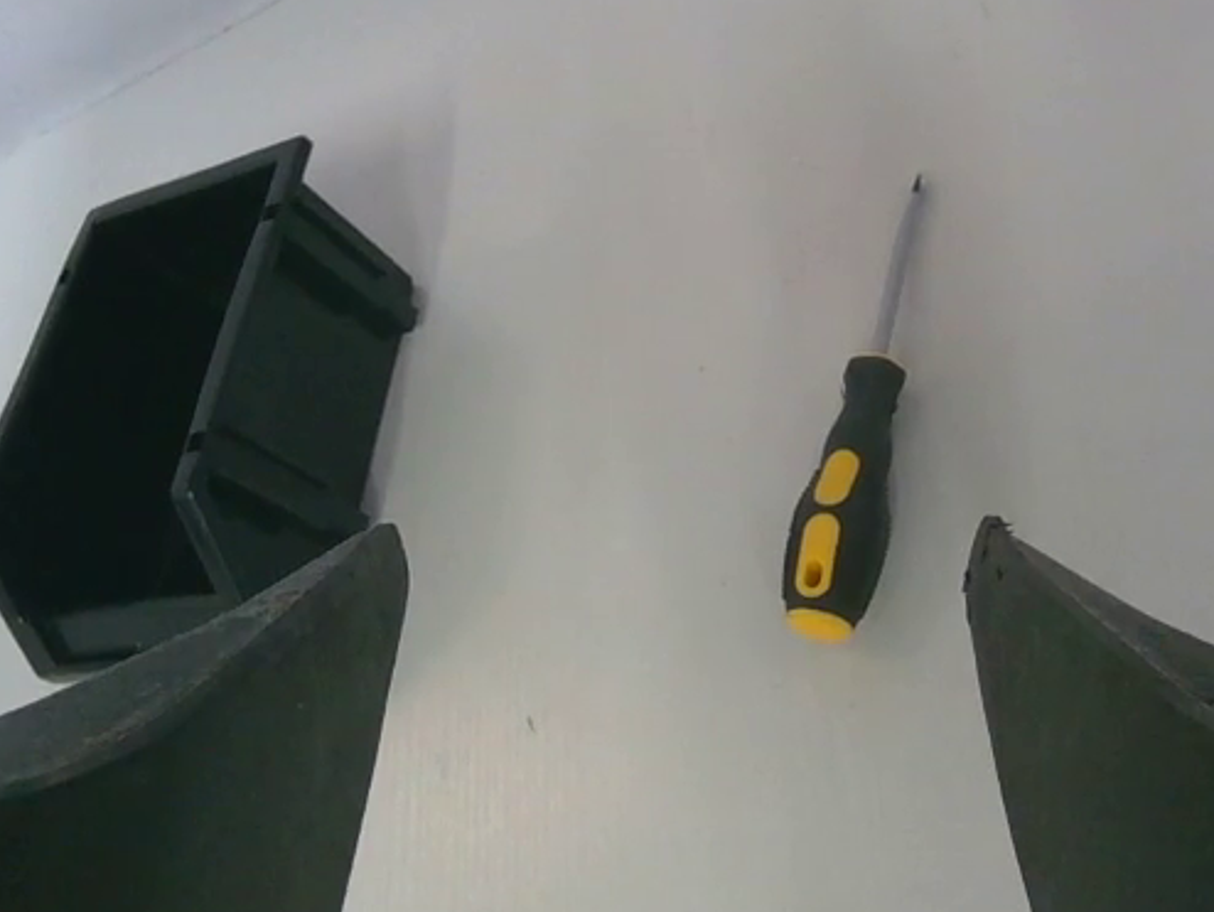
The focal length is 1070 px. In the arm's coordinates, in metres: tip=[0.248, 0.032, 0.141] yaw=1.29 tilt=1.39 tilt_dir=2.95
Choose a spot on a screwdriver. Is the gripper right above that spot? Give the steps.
Screwdriver: pixel (844, 507)
Going straight down, the gripper lands at: (930, 740)
Offset right in the picture ≈ -0.010 m
Offset up in the picture ≈ 0.054 m
Picture right, in the arm's axes = (cos(yaw), sin(yaw)) = (cos(1.29), sin(1.29)) = (0.277, 0.961)
Picture up, in the arm's axes = (-sin(yaw), cos(yaw)) = (-0.961, 0.277)
Move = offset right · picture right + offset up · picture up = -0.010 · (0.277, 0.961) + 0.054 · (-0.961, 0.277) = (-0.055, 0.005) m
Target = tip + move = (0.248, 0.032) + (-0.055, 0.005) = (0.193, 0.037) m
Length of the move = √((-0.055)² + 0.005²) = 0.055 m
Lined up (within 0.02 m)? 0.055 ≥ 0.02, so no
